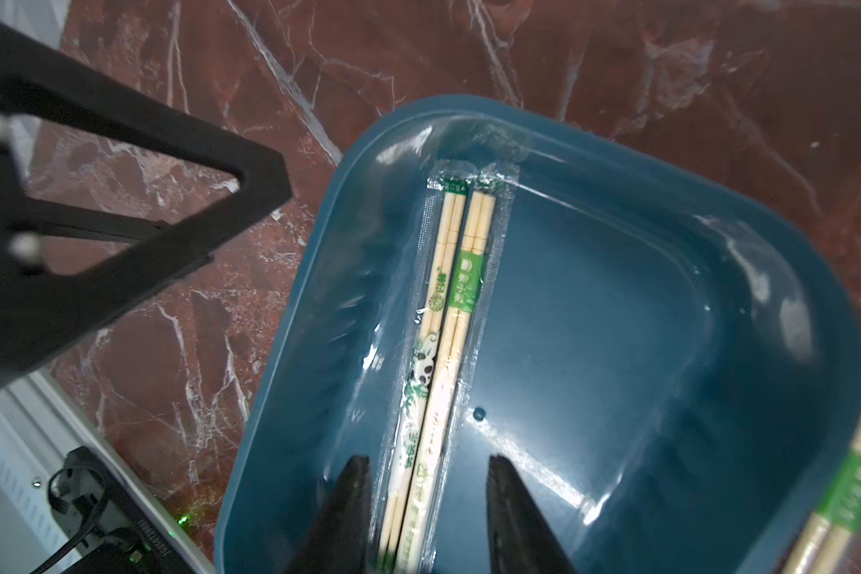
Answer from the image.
| the blue tray at pixel (671, 383) sideways correction (m; count right as positive) | 0.10 |
| the blue tray at pixel (671, 383) offset from the gripper tips along pointing direction (m) | 0.06 |
| forward distance from fingertips along the gripper's axis to the thin white stick at pixel (435, 422) (m) | 0.08 |
